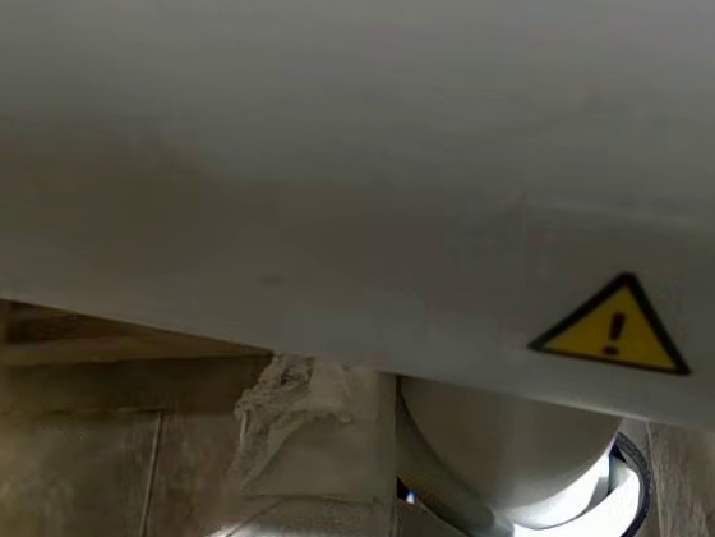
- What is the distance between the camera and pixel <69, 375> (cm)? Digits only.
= 70.4
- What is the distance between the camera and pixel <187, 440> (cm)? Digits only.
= 61.7
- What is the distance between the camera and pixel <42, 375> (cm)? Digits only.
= 72.2
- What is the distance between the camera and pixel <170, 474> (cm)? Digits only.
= 61.5
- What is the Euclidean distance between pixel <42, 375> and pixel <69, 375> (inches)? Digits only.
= 1.3
